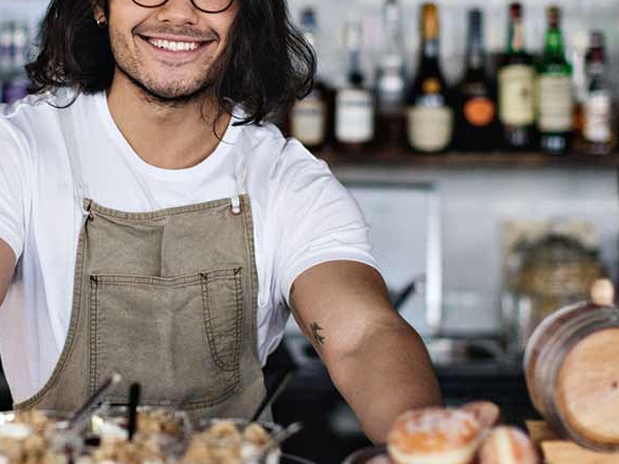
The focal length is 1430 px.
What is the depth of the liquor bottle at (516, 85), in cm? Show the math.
Edge pixels: (516, 1), (516, 149)
Physical size ≈ 29.6 cm
Apparent size = 149 - 1 = 148 px
Depth = focal length · physical size / apparent size = 1430 · 29.6 / 148 = 286.0 cm
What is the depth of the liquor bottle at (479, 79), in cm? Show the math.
Edge pixels: (478, 8), (477, 151)
Physical size ≈ 29.2 cm
Apparent size = √((478 - 477)² + (151 - 8)²) = 143 px
Depth = focal length · physical size / apparent size = 1430 · 29.2 / 143 = 292.0 cm
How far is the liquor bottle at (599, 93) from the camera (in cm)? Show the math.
Edge pixels: (597, 30), (597, 155)
Physical size ≈ 24.8 cm
Apparent size = 155 - 30 = 125 px
Depth = focal length · physical size / apparent size = 1430 · 24.8 / 125 = 283.7 cm
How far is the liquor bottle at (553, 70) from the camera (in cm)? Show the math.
Edge pixels: (556, 6), (555, 154)
Physical size ≈ 29.6 cm
Apparent size = √((556 - 555)² + (154 - 6)²) = 148 px
Depth = focal length · physical size / apparent size = 1430 · 29.6 / 148 = 286.0 cm
